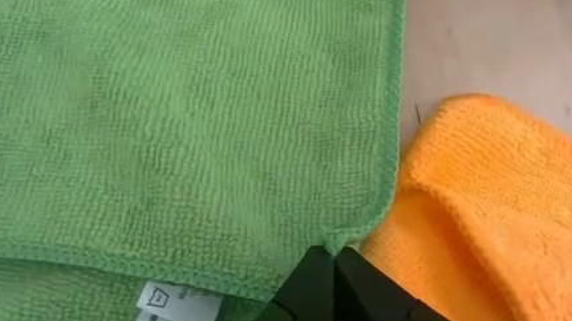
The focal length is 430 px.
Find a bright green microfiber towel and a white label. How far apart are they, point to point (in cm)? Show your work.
Bright green microfiber towel: pixel (138, 94), depth ≈ 13.3 cm
White label: pixel (186, 305), depth ≈ 11.5 cm
Gap across the image ≈ 6.3 cm
Depth gap = 13.3 − 11.5 = 1.8 cm
Total distance = √(gap across the image² + depth gap²) = √(6.3² + 1.8²) = 6.6 cm
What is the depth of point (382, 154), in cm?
13.4
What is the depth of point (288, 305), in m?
0.07
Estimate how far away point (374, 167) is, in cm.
13.3
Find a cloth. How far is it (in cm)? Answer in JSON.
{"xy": [552, 247], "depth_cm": 12.1}
